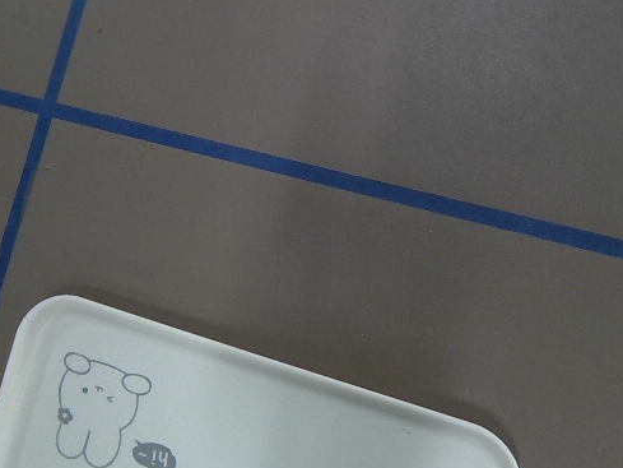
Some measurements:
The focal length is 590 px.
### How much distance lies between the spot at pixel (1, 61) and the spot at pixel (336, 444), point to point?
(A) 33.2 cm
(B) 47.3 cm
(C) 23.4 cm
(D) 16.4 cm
A

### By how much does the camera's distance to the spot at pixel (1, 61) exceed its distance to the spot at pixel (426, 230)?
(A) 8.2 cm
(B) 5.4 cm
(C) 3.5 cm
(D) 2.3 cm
B

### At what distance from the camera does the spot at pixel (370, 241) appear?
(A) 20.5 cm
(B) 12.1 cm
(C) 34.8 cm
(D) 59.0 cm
C

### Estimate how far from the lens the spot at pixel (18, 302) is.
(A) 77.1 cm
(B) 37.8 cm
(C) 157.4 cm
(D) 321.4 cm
B

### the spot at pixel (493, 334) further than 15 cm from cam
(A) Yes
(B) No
A

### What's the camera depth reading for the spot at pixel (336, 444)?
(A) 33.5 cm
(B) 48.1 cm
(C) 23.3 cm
A

